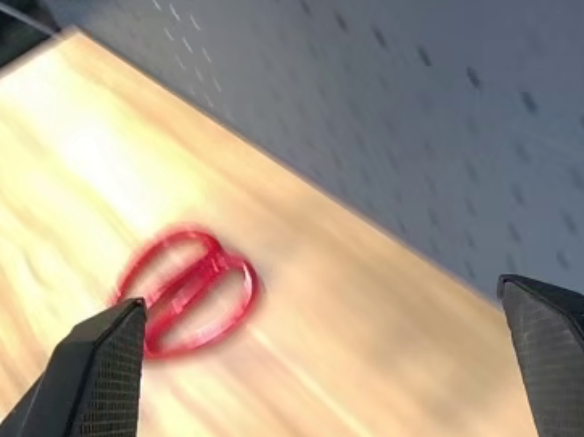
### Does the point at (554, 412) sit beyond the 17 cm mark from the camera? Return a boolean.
False

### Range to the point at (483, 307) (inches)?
13.4 in.

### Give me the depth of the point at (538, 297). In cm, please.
11.1 cm.

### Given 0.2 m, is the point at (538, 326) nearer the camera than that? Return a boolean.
True

